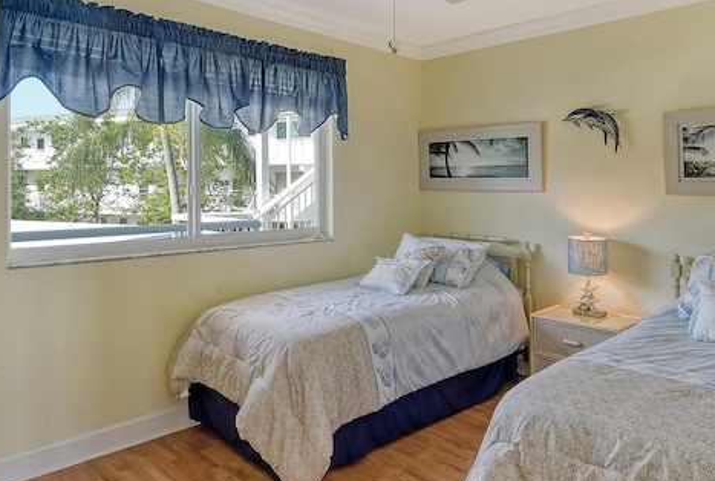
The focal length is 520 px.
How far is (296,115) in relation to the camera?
368cm

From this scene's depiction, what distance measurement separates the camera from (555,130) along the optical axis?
143 inches

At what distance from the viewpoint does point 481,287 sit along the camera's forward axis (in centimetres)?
348

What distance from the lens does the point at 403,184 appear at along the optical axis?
14.5 ft

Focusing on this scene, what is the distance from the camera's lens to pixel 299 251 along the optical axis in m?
3.75

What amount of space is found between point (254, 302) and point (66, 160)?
4.13 feet

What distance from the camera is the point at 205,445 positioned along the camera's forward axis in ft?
9.76

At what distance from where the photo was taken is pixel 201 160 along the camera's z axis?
3.33 meters

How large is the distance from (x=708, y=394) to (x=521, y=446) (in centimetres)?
63

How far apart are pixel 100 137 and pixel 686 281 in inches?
138

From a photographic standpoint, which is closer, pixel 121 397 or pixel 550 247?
pixel 121 397

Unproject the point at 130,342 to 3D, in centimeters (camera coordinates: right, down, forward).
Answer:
(-124, 56, 300)

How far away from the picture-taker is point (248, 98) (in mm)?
3338

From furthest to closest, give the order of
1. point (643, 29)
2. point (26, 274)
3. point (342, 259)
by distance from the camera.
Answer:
point (342, 259), point (643, 29), point (26, 274)

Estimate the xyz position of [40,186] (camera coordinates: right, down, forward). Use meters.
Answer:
(-1.62, -0.28, 2.82)

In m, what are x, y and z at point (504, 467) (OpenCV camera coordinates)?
(0.46, 0.71, 1.62)

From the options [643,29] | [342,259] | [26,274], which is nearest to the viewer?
[26,274]

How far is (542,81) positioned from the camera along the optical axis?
3.66 meters

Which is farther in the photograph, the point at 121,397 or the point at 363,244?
the point at 363,244

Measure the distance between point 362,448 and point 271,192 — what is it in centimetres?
187

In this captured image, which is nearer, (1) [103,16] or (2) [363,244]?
(1) [103,16]

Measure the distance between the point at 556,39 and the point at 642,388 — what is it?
8.96ft

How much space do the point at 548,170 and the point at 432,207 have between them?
1108mm
